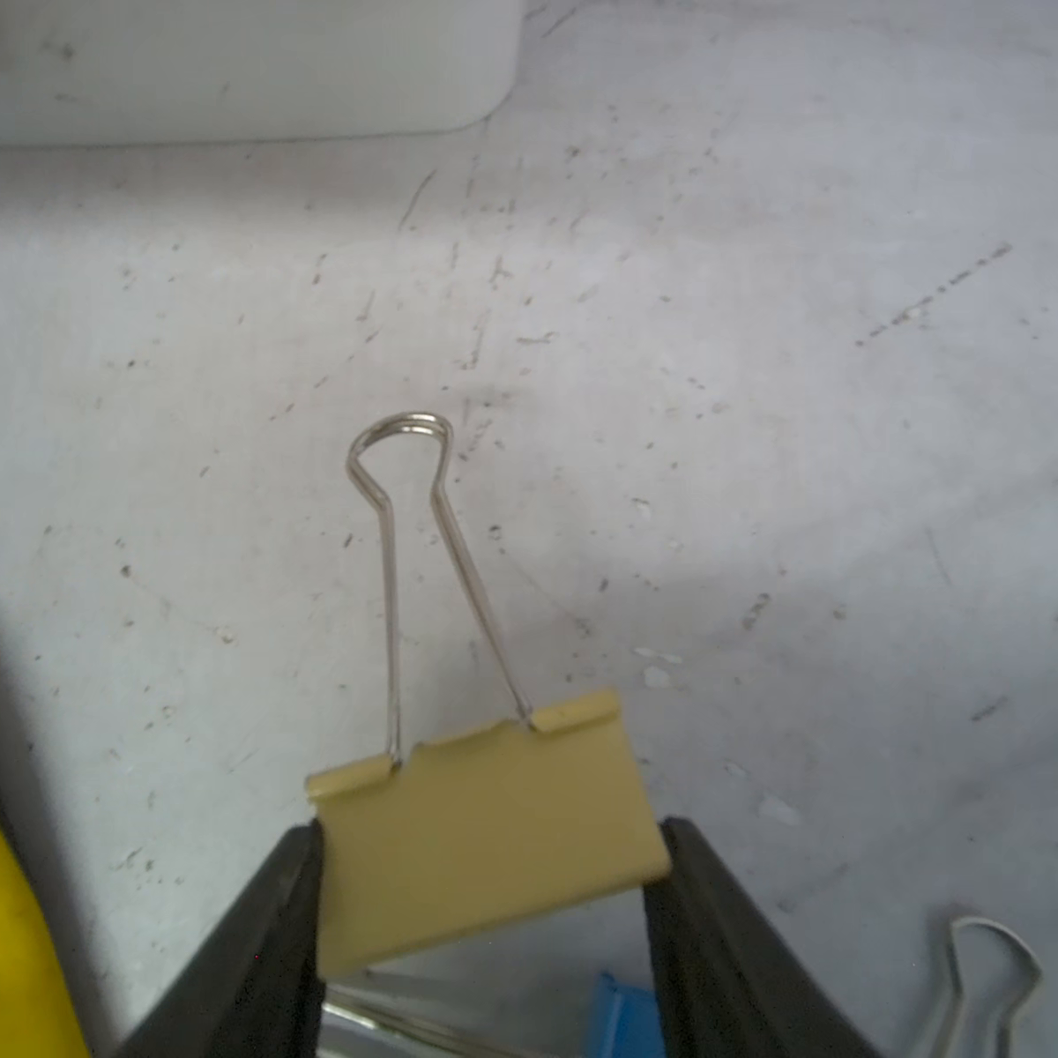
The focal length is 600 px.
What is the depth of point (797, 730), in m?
0.133
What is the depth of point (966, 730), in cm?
13.4
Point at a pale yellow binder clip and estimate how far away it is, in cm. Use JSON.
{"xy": [503, 828], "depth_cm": 8.5}
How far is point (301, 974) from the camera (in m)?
0.080
